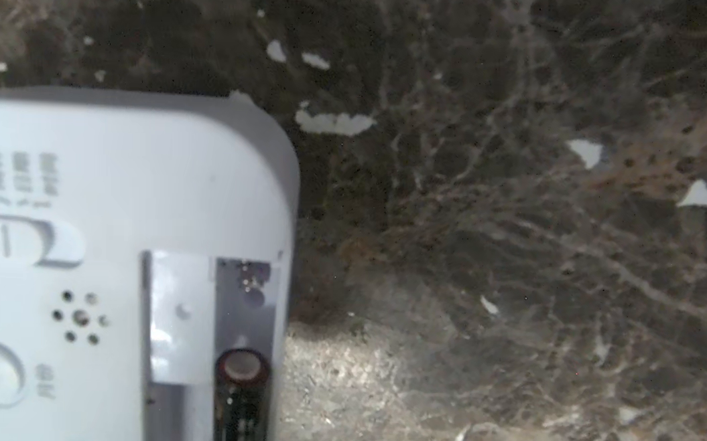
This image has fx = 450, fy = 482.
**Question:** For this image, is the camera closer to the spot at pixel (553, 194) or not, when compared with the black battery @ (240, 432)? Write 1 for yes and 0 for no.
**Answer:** 0

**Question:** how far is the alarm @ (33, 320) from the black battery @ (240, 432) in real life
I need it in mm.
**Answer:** approximately 40 mm

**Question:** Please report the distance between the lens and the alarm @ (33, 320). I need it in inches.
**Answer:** approximately 2.6 in

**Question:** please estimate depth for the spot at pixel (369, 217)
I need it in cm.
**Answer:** approximately 11.8 cm

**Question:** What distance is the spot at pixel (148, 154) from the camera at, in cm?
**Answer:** approximately 6.2 cm

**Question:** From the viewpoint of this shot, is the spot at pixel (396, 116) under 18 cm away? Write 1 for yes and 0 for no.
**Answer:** 1

